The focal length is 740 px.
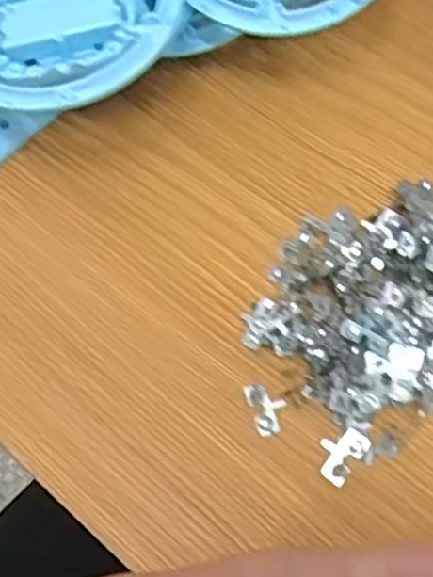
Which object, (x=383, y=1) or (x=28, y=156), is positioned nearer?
(x=28, y=156)

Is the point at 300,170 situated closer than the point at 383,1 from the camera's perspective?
Yes

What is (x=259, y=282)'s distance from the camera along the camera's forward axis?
0.312 metres

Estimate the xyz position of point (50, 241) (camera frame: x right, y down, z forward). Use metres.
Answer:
(-0.073, -0.021, 0.323)

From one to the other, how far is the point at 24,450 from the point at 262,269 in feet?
0.405

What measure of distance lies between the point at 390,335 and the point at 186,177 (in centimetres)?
11.4

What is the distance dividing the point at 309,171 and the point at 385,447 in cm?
12.8

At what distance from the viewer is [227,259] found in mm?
316

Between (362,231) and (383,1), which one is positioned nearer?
(362,231)

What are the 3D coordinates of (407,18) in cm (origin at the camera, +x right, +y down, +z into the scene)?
(9.2, -13.0, 37.3)

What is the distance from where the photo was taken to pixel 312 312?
0.297 m

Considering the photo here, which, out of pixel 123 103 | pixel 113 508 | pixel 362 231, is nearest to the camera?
pixel 113 508

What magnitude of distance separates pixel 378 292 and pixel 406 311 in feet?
0.043

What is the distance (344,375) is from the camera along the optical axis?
0.939 feet

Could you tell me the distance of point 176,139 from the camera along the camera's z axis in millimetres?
344

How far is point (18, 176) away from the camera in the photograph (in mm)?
339

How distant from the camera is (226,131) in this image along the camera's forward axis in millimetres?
345

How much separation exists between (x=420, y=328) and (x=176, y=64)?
17.0 cm

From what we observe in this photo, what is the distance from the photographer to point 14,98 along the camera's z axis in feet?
0.941

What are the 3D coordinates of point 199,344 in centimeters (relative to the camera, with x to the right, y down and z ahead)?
(-0.7, 2.3, 29.9)

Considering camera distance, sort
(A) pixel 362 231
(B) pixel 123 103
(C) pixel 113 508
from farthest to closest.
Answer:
1. (B) pixel 123 103
2. (A) pixel 362 231
3. (C) pixel 113 508

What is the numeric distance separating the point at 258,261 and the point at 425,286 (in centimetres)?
6.9

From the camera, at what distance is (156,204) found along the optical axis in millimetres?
328
